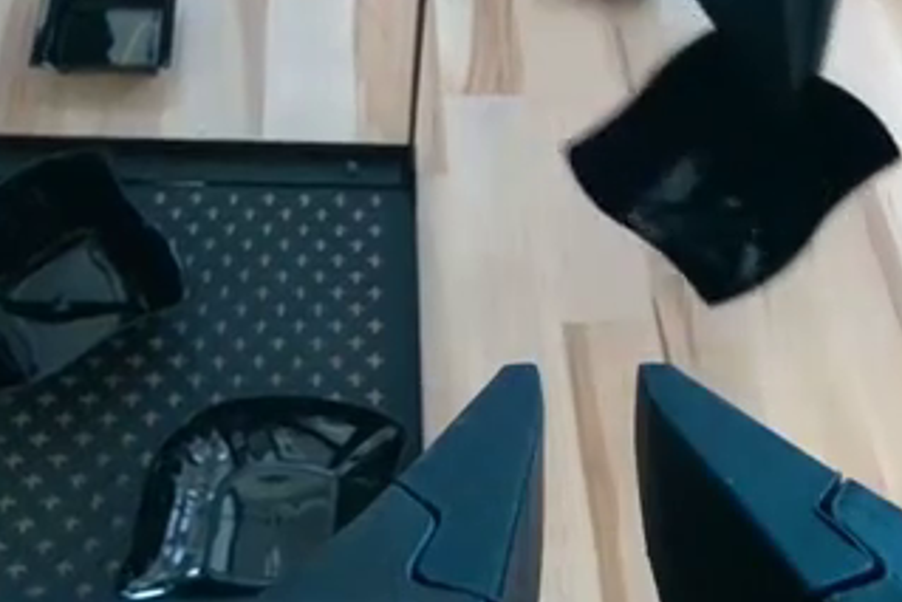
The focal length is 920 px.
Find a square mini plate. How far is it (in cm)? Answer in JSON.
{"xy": [108, 9], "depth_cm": 44.9}
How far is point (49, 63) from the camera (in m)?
0.434
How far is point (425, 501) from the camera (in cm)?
7.1
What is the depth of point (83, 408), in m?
0.360
